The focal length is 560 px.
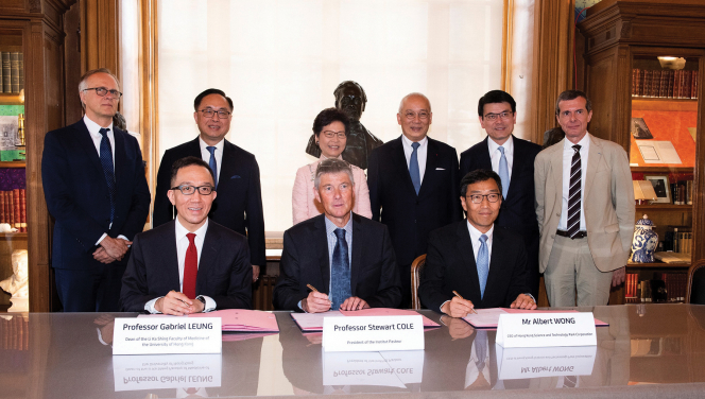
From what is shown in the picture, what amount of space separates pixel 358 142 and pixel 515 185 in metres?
1.45

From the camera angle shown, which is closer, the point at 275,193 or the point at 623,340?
the point at 623,340

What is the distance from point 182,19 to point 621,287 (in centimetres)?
389

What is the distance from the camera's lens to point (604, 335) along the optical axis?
166 cm

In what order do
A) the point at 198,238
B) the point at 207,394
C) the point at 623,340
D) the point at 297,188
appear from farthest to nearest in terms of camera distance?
the point at 297,188, the point at 198,238, the point at 623,340, the point at 207,394

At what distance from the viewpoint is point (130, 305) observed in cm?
193

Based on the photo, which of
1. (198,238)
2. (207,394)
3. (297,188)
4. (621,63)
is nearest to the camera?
(207,394)

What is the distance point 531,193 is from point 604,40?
5.61 ft

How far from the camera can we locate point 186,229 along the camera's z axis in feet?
6.99

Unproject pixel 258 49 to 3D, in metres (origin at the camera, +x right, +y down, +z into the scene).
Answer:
(-0.75, -1.19, 4.43)

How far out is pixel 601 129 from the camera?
4.09 m

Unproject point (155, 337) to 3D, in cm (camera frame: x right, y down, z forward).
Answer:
(-50, 35, 142)

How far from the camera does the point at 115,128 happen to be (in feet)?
9.97

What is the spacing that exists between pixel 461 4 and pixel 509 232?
2845 millimetres

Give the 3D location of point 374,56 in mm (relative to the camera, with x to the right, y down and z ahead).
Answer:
(177, -1163, 4547)

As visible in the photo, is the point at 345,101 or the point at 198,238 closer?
the point at 198,238

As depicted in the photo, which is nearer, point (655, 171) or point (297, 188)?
point (297, 188)

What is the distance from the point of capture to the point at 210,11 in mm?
4359

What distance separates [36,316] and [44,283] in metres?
1.96

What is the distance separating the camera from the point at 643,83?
4043mm

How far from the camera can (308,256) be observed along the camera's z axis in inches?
87.0

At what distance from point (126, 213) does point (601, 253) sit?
2.52m

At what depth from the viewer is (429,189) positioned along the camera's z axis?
315 cm
